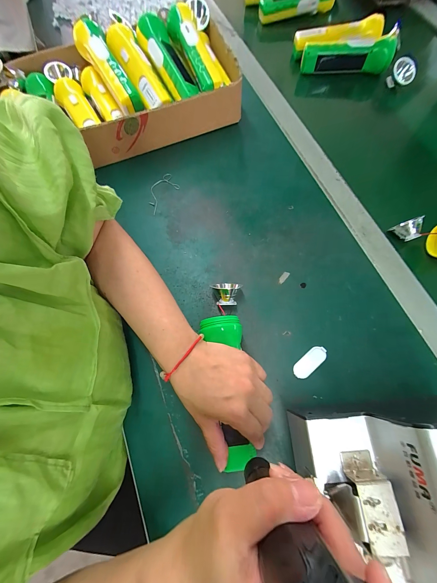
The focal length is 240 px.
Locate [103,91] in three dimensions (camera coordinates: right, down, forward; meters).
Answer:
(-0.213, -0.369, 0.451)

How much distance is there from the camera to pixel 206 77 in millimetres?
409

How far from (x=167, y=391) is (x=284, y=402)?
0.149 meters

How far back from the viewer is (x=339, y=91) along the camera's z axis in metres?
0.582

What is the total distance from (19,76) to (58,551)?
728 mm

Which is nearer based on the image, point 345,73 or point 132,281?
point 132,281

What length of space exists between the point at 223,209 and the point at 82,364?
0.306 meters

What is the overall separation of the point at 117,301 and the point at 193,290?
0.113m

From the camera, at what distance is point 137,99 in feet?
1.336

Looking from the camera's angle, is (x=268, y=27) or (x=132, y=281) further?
(x=268, y=27)

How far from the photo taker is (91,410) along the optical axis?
0.218 metres

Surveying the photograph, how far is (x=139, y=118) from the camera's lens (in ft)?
1.271

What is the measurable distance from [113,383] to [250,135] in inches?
18.73

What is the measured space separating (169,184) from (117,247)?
20.1 cm

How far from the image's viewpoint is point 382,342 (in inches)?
12.47

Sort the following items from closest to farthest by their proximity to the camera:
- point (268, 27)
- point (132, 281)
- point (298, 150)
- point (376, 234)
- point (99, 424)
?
point (99, 424) → point (132, 281) → point (376, 234) → point (298, 150) → point (268, 27)

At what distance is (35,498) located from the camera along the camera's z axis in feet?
0.525

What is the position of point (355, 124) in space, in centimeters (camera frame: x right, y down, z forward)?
(39.0, -47.3, 70.0)

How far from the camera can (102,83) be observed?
17.65 inches

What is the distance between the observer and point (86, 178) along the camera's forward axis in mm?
228

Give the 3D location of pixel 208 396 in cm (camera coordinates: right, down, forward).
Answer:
(-1.0, 9.9, 22.2)

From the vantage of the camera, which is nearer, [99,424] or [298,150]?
[99,424]

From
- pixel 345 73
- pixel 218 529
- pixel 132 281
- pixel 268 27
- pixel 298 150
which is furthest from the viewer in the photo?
pixel 268 27
